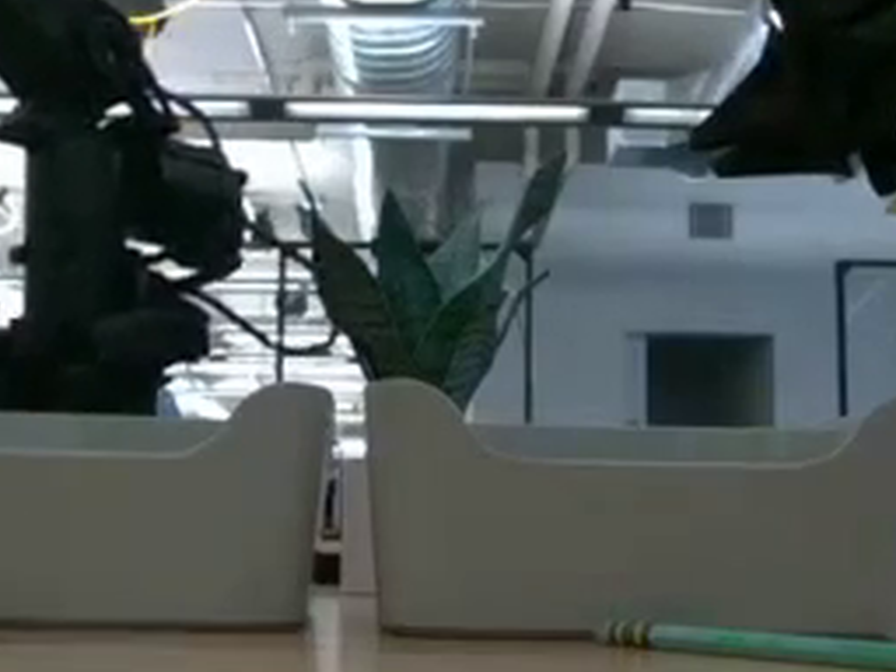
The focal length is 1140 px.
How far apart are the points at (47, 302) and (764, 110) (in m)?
0.406
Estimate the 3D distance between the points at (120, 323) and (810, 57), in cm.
36.5
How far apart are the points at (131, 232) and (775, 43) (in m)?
0.388
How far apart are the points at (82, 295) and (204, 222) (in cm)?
10.4
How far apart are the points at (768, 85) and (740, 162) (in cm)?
6.5
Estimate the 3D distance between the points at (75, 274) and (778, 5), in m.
0.394
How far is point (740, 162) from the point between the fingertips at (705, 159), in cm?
2.5
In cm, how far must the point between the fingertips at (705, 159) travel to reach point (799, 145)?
5.5
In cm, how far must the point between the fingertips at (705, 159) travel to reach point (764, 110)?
6.0
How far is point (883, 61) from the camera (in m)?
0.601
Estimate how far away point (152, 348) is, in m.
0.583
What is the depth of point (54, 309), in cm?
62.1
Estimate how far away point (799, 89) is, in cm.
59.1
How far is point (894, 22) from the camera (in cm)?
59.9
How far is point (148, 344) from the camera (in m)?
0.582
